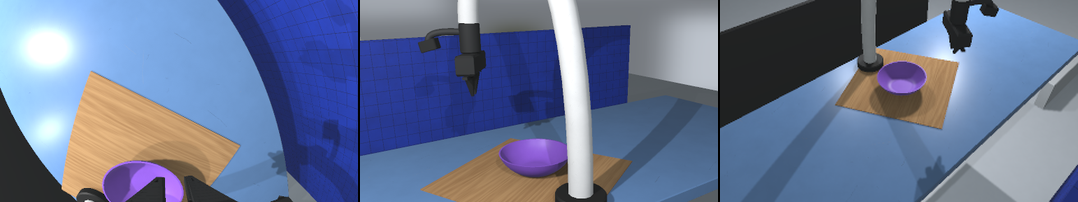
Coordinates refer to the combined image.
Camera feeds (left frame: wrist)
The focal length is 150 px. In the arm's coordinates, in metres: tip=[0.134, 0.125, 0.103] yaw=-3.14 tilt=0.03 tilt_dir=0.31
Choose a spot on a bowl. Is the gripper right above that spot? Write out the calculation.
Bowl: pixel (136, 179)
Where the gripper would land: (168, 119)
Gap right in the picture ~ -0.063 m
Gap up in the picture ~ -0.127 m
Picture right, in the arm's axes = (cos(yaw), sin(yaw)) = (cos(-3.14), sin(-3.14)) = (-1.000, -0.002)
Picture up, in the arm's axes = (-sin(yaw), cos(yaw)) = (0.002, -1.000)
Move = gap right * picture right + gap up * picture up = -0.063 * (-1.000, -0.002) + (-0.127) * (0.002, -1.000) = (0.063, 0.127) m
Target = tip + move = (0.134, 0.125) + (0.063, 0.127) = (0.197, 0.252) m
Distance to move = sqrt(0.063**2 + 0.127**2) = 0.142 m
Lined up (within 0.02 m)? 0.142 >= 0.02, so no
